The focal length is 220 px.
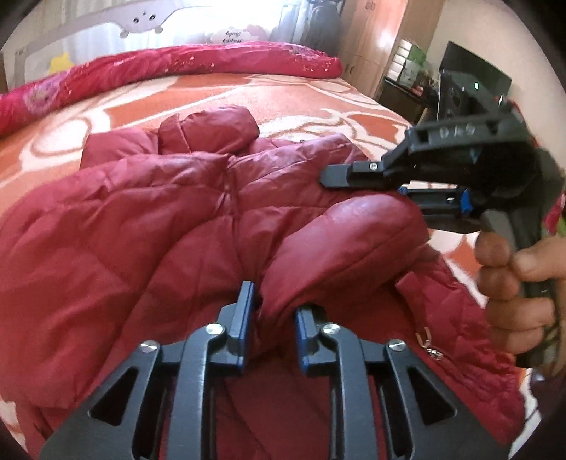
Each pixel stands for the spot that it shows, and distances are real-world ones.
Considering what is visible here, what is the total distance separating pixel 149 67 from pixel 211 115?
59.0cm

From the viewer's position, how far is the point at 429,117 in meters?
1.185

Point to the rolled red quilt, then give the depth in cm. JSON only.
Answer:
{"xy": [198, 60], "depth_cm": 56.6}

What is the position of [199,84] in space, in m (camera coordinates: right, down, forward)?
(-0.214, -0.430, 0.510)

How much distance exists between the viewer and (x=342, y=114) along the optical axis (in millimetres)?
512

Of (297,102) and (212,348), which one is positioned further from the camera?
(297,102)

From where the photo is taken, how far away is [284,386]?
0.346ft

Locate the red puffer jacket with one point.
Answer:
(149, 226)

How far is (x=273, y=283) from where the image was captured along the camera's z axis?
111 mm

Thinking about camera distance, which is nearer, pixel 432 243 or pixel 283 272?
pixel 283 272

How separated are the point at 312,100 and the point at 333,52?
183.7cm

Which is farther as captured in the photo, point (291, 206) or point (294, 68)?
point (294, 68)

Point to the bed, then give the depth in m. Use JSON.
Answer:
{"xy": [290, 103], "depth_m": 0.486}

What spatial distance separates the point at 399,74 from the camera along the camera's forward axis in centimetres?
122.1

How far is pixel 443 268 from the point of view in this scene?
18.6 centimetres

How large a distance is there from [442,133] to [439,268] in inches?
7.12

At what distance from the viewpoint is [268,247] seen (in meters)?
0.127

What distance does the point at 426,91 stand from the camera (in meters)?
1.092

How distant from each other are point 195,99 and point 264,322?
51.0 cm

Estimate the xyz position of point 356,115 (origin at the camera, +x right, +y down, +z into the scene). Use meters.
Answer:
(0.245, -0.338, 0.538)
